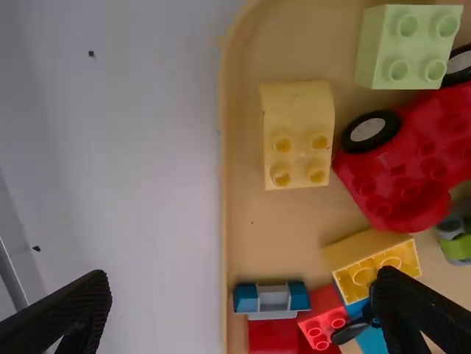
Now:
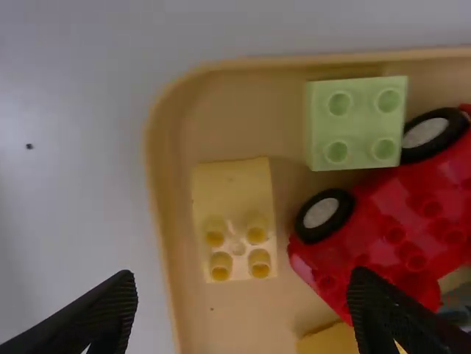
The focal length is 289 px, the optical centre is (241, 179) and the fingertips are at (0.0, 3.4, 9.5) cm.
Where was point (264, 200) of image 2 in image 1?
[326, 113]
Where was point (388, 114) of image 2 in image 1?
[445, 39]
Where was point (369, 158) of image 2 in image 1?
[422, 78]
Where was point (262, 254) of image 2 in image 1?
[320, 161]
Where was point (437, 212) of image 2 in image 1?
[463, 130]
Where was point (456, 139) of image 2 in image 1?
out of view
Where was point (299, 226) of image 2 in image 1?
[345, 141]
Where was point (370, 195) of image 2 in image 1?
[413, 114]
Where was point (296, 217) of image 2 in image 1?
[343, 134]
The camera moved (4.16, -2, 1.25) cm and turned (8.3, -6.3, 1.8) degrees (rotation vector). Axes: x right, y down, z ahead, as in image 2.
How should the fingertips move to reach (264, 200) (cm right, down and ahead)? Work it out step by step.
In image 1: (326, 113)
Lens distortion: small
With the camera's turn undone = (326, 113) rotated by (-8.3, 6.3, -1.8) degrees = (358, 151)
Parallax in x = 358 − 264 = 94 px
Pixels from centre = 358 − 241 = 117 px
Depth = (focal length × move right − pixels from centre × move ahead) / parallax = (289 × 4.16 − 117 × 1.25) / 94 = (1202.24 − 146.25) / 94 = 1055.99 / 94 = 11.2 cm
Right of the camera = (x − centre x) × depth / focal length = (264 − 241) × 11.2 / 289 = 0.9 cm
Down from the camera = (y − centre y) × depth / focal length = (200 − 179) × 11.2 / 289 = 0.8 cm
From the fingertips = (right, down, depth) − fingertips = (0.9, 0.8, 11.2) − (0.0, 3.4, 9.5) = (0.9, -2.6, 1.7) cm
Would closing now pinch that exact spot? no
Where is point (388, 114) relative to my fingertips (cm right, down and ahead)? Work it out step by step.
In image 1: (445, 39)
Lens distortion: small
With the camera's turn undone = (445, 39) rotated by (-8.3, 6.3, -1.8) degrees = (478, 71)
Parallax in x = 478 − 388 = 90 px
Pixels from centre = 478 − 241 = 237 px
Depth = (focal length × move right − pixels from centre × move ahead) / parallax = (289 × 4.16 − 237 × 1.25) / 90 = (1202.24 − 296.25) / 90 = 905.99 / 90 = 10.1 cm
Right of the camera = (x − centre x) × depth / focal length = (388 − 241) × 10.1 / 289 = 5.1 cm
Down from the camera = (y − centre y) × depth / focal length = (114 − 179) × 10.1 / 289 = -2.3 cm
From the fingertips = (right, down, depth) − fingertips = (5.1, -2.3, 10.1) − (0.0, 3.4, 9.5) = (5.1, -5.7, 0.6) cm
Would closing now pinch that exact spot? no
